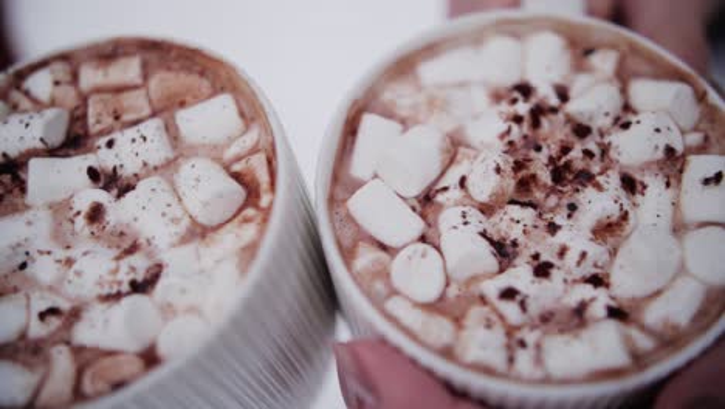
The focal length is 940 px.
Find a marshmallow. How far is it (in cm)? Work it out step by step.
Location: (120, 326)
Edge pixels: (72, 332), (161, 319)
Size in pixels = √((161 − 72)² + (332 − 319)²) = 90 px
True size ≈ 1.7 cm
Depth = focal length × true size ÷ size in pixels = 940 × 1.7 ÷ 90 = 17.8 cm
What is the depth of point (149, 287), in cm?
18.2
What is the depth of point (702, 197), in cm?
18.9
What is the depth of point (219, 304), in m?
0.175
